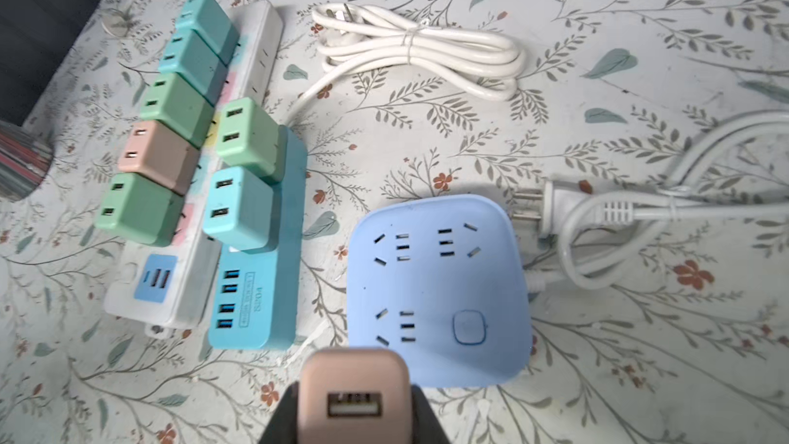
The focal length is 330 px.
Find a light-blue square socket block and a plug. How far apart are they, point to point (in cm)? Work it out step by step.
Light-blue square socket block: at (238, 208), depth ≈ 19.0 cm
Plug: at (157, 156), depth ≈ 24.9 cm
Difference across the image ≈ 9.1 cm
Depth difference = 24.9 − 19.0 = 5.9 cm
Distance = √(difference across the image² + depth difference²) = √(9.1² + 5.9²) = 10.8 cm
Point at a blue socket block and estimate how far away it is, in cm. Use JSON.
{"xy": [189, 60], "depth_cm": 27.3}
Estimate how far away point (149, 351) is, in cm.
27.0
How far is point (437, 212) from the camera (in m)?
0.20
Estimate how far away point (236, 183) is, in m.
0.20
